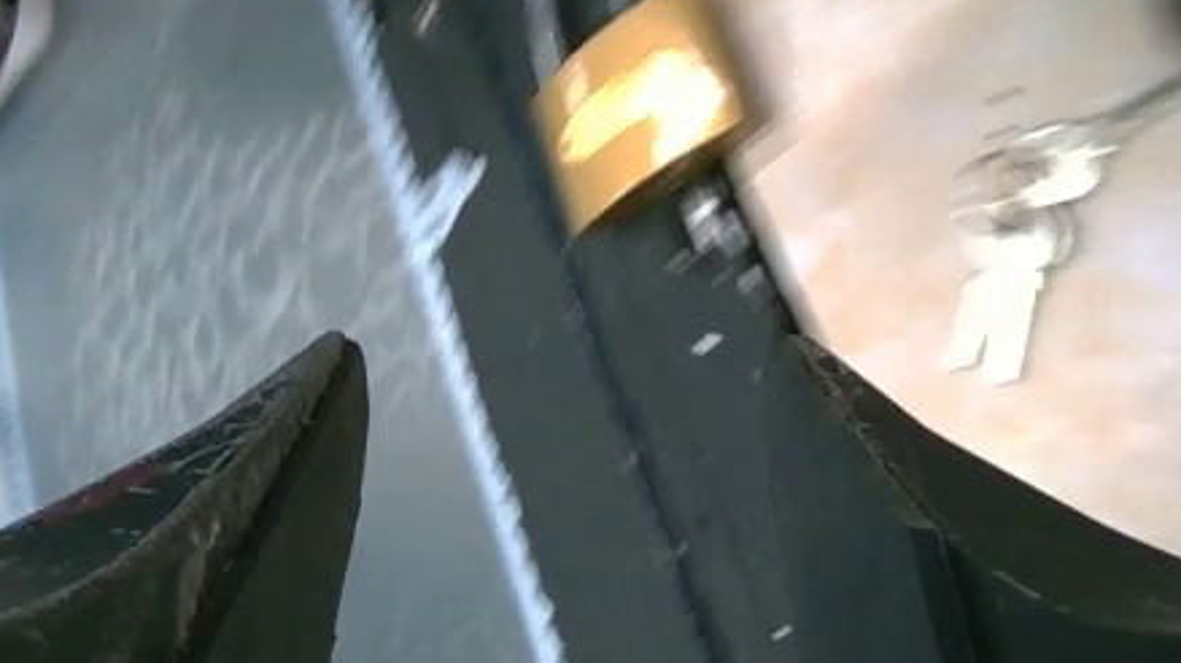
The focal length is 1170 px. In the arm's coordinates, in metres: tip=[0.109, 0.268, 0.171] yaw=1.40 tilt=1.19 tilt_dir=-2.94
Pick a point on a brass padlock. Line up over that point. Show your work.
Brass padlock: at (640, 103)
Going straight down, the gripper lands at: (1058, 373)
Error right in the image ≈ -0.109 m
Error up in the image ≈ 0.079 m
Image right, in the arm's axes = (cos(yaw), sin(yaw)) = (cos(1.40), sin(1.40)) = (0.170, 0.985)
Image up, in the arm's axes = (-sin(yaw), cos(yaw)) = (-0.985, 0.170)
Move = error right × image right + error up × image up = -0.109 × (0.170, 0.985) + 0.079 × (-0.985, 0.170) = (-0.096, -0.094) m
New position = tip + move = (0.109, 0.268) + (-0.096, -0.094) = (0.013, 0.174) m
Distance to move = √((-0.096)² + (-0.094)²) = 0.134 m
Already lined up (within 0.02 m)? 0.134 ≥ 0.02, so no
